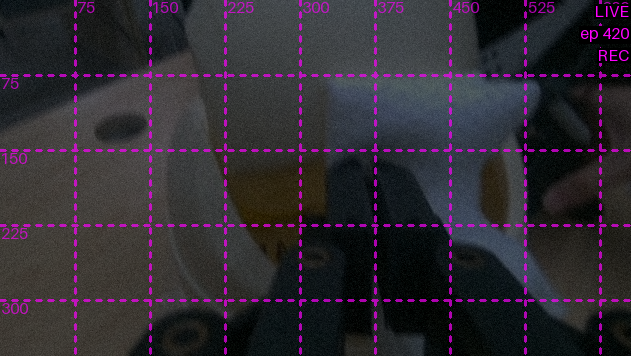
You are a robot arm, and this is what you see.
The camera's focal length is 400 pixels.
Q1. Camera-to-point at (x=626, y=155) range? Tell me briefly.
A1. Estimated at 23.9cm.

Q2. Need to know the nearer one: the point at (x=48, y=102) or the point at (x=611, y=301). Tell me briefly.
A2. The point at (x=611, y=301) is closer.

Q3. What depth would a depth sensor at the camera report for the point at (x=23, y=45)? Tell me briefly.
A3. Close to 187.2cm.

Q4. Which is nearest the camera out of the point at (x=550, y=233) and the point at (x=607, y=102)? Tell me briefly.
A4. The point at (x=607, y=102) is closest.

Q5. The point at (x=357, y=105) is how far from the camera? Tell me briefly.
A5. The depth is 10.8cm.

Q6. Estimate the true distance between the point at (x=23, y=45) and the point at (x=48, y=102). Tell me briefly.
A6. Approximately 58.8cm.

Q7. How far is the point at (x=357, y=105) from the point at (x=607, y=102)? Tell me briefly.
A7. That's roughly 23.3cm.

